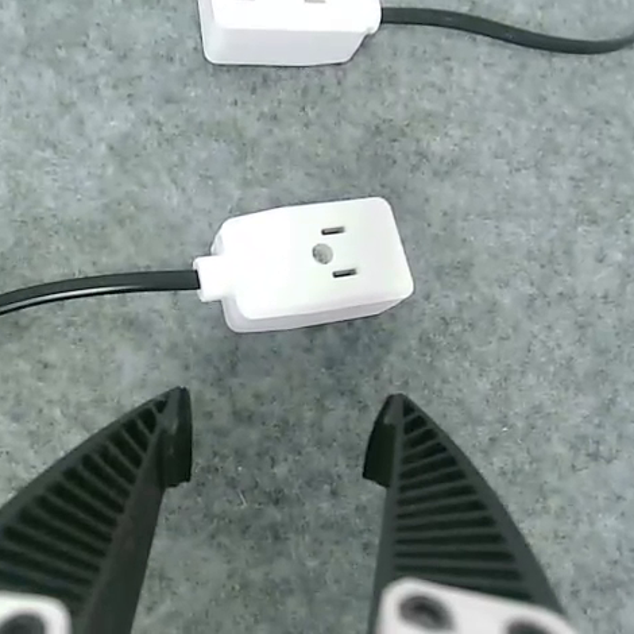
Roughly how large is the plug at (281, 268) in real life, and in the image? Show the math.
Physical span ~ 5.6 cm
Opposite edges: (199, 282), (403, 248)
Apparent span = sqrt((403 - 199)**2 + (282 - 248)**2) = 207 px
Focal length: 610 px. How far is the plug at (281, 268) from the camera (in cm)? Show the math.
Distance = focal length * physical span / apparent span = 610 * 5.6 / 207 = 16.5 cm
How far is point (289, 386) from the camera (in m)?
0.170
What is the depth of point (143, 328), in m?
0.166
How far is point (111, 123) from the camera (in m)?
0.182
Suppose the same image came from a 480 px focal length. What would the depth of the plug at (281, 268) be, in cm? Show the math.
Distance = focal length * physical span / apparent span = 480 * 5.6 / 207 = 13.0 cm
